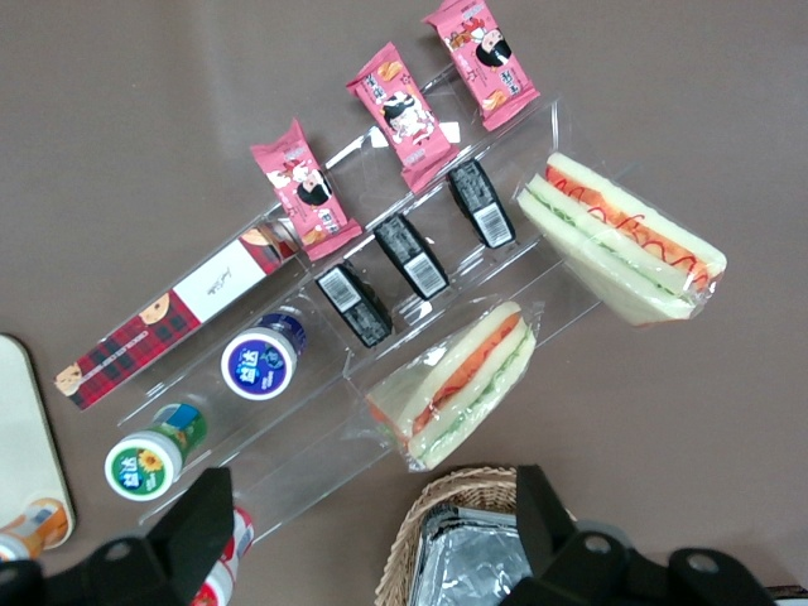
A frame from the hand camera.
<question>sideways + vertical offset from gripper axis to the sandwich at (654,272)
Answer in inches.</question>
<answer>You'd move 6.3 inches right and 2.1 inches up.</answer>
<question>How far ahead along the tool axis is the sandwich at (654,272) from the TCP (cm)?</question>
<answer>Roughly 15.3 centimeters ahead of the tips.</answer>
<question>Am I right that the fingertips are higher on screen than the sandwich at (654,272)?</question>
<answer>No.</answer>
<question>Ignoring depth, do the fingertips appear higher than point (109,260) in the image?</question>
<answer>No.</answer>
